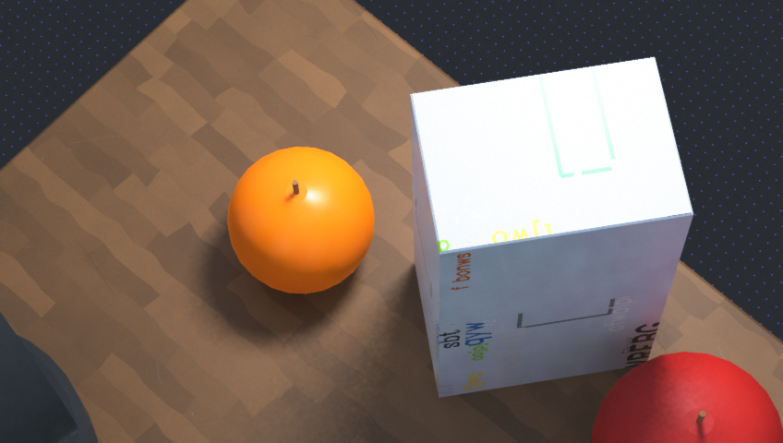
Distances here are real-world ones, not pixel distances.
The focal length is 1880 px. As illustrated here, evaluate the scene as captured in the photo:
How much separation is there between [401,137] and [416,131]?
7.22 inches

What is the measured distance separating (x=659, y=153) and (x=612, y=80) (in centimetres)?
3.4

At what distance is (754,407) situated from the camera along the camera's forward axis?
75.6 cm

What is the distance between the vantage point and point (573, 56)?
1577mm

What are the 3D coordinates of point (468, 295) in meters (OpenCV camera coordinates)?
(0.030, 0.029, 0.721)

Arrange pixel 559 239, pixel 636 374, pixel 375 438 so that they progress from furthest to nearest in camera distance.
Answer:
pixel 375 438 → pixel 636 374 → pixel 559 239

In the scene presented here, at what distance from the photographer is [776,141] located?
5.056ft

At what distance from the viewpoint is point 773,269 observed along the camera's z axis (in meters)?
1.50

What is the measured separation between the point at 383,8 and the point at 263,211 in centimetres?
81.4

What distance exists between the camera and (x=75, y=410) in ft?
2.61

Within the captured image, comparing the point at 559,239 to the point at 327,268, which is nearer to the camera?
the point at 559,239

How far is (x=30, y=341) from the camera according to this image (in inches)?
33.28

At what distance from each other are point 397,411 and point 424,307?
0.155 ft

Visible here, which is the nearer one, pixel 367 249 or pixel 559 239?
pixel 559 239

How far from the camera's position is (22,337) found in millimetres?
846

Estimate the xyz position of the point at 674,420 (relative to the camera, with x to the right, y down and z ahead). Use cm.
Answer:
(11.3, 7.9, 74.8)

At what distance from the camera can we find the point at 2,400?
2.263 feet

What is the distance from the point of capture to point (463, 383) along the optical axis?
0.82 meters

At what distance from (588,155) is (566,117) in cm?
1.7

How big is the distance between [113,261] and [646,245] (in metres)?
0.27

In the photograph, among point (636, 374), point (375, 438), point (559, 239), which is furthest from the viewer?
point (375, 438)

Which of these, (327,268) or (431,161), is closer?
(431,161)

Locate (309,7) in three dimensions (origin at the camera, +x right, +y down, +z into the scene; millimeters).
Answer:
(-40, -104, 911)
